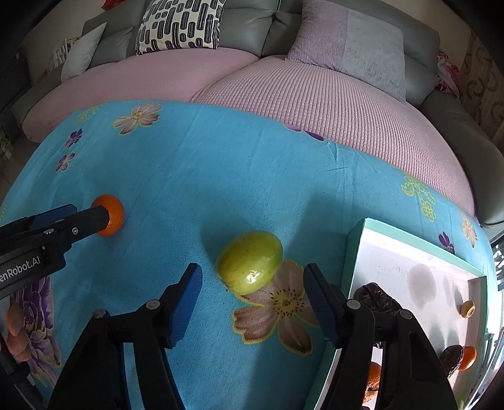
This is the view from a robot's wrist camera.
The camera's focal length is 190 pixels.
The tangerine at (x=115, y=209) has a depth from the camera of 14.0 cm.
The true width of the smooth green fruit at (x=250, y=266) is 4.8 cm.
